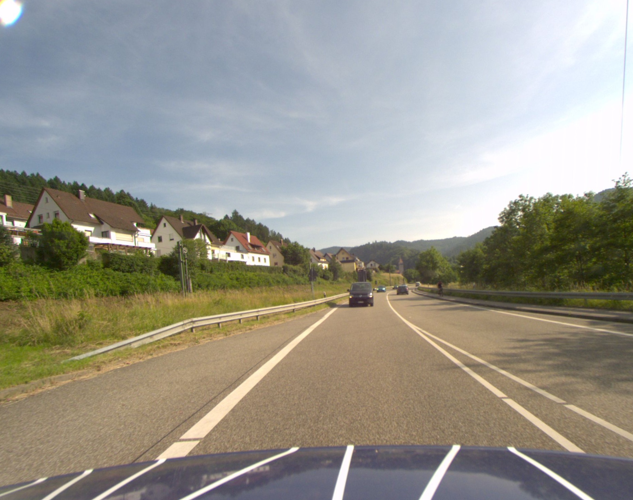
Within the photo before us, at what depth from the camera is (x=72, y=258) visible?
32.7 metres

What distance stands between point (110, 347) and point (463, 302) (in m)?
21.7

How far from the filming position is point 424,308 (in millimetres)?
19859

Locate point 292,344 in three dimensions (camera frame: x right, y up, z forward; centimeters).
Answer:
(-65, -286, 927)

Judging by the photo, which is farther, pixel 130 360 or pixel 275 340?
pixel 275 340

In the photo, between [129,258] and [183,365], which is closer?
[183,365]

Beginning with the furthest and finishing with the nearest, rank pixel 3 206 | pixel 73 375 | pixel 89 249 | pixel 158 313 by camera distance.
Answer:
pixel 3 206, pixel 89 249, pixel 158 313, pixel 73 375

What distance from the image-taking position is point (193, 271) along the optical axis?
44270 millimetres

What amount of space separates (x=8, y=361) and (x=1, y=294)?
23181 mm

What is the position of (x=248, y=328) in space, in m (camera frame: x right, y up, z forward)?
(-2.64, -3.21, 12.65)

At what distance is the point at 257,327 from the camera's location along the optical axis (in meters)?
13.2

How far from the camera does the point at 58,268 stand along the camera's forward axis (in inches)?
1276

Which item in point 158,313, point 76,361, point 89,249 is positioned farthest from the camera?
point 89,249

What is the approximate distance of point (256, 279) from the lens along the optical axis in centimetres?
5930

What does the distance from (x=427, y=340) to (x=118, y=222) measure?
2193 inches

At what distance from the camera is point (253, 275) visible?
60780 mm

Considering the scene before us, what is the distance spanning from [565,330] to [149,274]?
43.2 metres

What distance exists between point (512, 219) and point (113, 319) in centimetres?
3786

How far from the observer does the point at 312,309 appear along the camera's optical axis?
20.1 m

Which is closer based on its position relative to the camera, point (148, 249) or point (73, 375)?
point (73, 375)

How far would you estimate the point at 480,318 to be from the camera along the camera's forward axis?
1345cm

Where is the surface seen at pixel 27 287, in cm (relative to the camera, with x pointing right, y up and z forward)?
(-2241, -319, 2719)

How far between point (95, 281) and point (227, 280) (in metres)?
20.0
